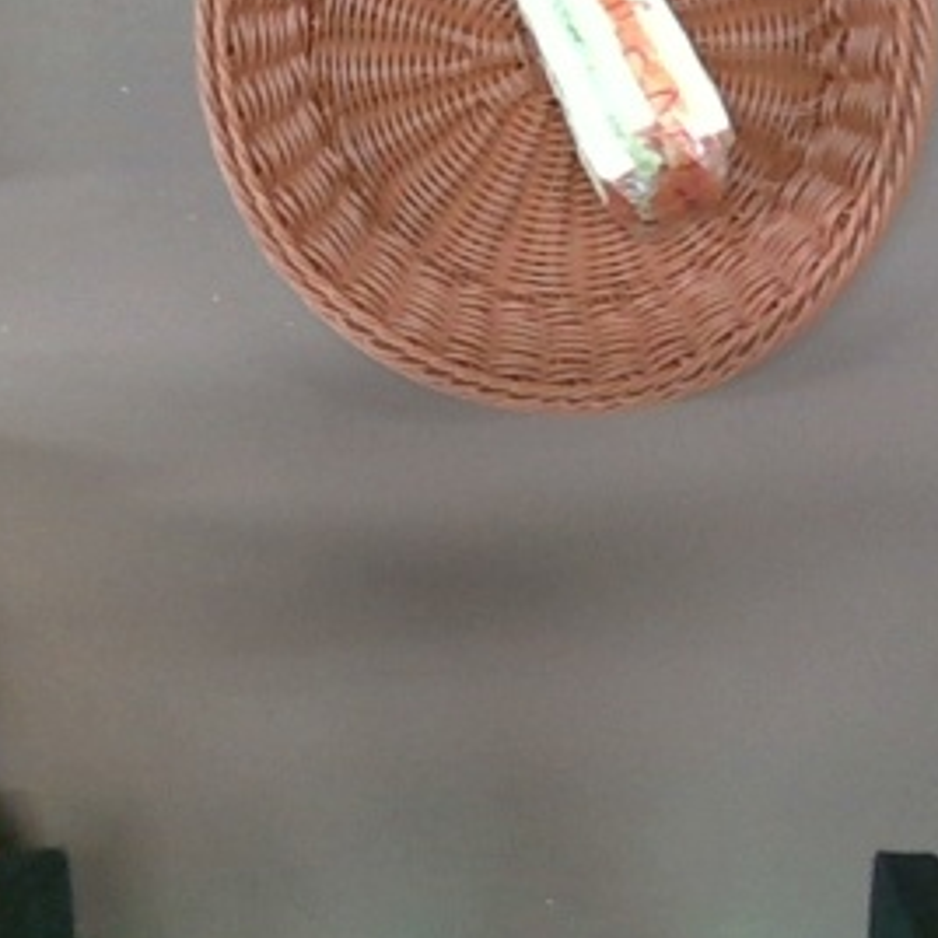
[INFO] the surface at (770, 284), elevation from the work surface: 34 mm
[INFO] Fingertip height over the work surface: 468 mm
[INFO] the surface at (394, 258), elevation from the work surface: 16 mm
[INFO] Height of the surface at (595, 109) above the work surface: 108 mm
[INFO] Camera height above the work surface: 608 mm
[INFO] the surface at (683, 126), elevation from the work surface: 120 mm
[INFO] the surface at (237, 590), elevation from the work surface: 0 mm
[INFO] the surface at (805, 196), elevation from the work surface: 24 mm
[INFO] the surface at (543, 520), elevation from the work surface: 0 mm
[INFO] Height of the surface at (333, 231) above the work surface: 28 mm
